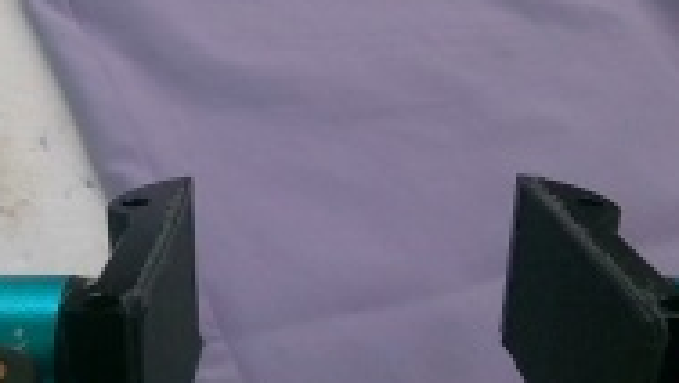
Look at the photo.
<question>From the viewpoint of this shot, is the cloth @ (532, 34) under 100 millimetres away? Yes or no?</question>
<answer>no</answer>
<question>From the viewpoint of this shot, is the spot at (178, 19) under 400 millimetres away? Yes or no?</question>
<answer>yes</answer>
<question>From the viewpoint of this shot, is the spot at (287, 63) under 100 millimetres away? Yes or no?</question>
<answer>no</answer>
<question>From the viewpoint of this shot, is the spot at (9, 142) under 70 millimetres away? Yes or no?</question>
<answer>no</answer>
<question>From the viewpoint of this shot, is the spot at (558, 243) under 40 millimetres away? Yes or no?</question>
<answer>no</answer>
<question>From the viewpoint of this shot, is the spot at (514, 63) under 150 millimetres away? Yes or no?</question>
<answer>no</answer>
